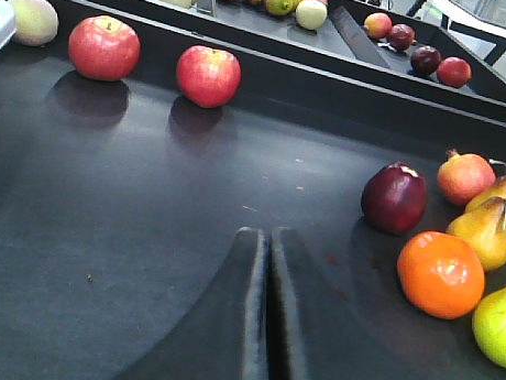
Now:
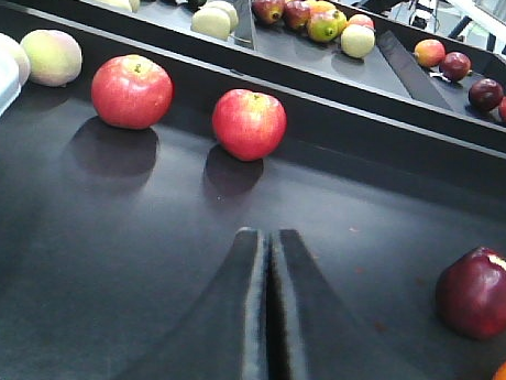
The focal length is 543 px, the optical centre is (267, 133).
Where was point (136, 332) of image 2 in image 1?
[117, 220]
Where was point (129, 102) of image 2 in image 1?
[102, 56]
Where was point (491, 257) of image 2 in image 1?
[403, 168]
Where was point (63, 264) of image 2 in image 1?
[54, 175]
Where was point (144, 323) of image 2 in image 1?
[123, 215]
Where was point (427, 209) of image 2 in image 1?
[364, 148]
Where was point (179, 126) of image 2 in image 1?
[147, 80]
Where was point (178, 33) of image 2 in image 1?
[144, 1]
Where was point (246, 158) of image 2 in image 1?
[207, 104]
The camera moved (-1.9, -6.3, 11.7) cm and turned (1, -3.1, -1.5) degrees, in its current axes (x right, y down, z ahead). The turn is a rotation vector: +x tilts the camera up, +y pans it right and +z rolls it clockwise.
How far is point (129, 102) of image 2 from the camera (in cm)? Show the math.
In image 1: (102, 56)
Lens distortion: small
Without the rotation = (102, 56) rotated by (-1, 3.1, 1.5) degrees = (136, 63)
Disparity in y = 63 − 102 = -39 px
Pixels from centre = 63 − 133 = -70 px
Depth = (focal length × move down − pixels from centre × move ahead) ÷ disparity = (543 × (-6.3) − (-70) × 11.7) ÷ (-39) = (-3420.9 − (-819)) ÷ (-39) = -2601.9 ÷ (-39) = 66.7 cm
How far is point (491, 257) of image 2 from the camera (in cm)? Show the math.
In image 1: (403, 168)
Lens distortion: small
Without the rotation = (403, 168) rotated by (-1, 3.1, 1.5) degrees = (434, 182)
Disparity in y = 182 − 257 = -75 px
Pixels from centre = 182 − 133 = 49 px
Depth = (focal length × move down − pixels from centre × move ahead) ÷ disparity = (543 × (-6.3) − 49 × 11.7) ÷ (-75) = (-3420.9 − 573.3) ÷ (-75) = -3994.2 ÷ (-75) = 53.3 cm
